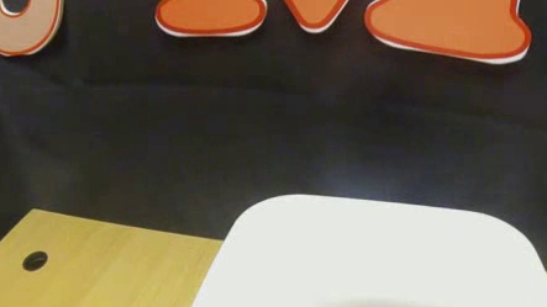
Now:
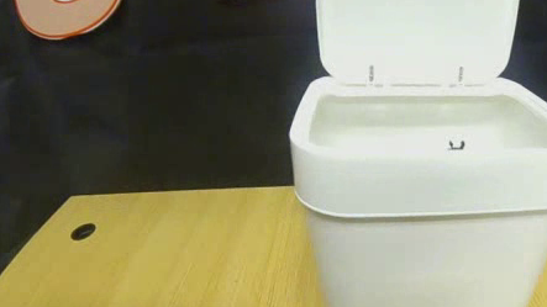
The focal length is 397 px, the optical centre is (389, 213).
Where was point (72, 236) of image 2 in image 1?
[23, 264]
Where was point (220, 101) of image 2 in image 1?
[172, 151]
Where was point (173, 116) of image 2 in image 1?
[123, 157]
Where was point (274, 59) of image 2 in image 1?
[231, 115]
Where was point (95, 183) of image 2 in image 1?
[53, 204]
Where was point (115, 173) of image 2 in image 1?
[71, 200]
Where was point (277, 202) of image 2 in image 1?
hidden
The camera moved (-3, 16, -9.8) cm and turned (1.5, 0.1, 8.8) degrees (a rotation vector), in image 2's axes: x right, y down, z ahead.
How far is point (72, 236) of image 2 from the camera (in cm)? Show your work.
In image 1: (23, 264)
Lens distortion: too large to triangulate
Depth ≈ 55.0 cm
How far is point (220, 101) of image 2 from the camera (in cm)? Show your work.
In image 1: (172, 151)
Lens distortion: too large to triangulate
Depth ≈ 54.8 cm
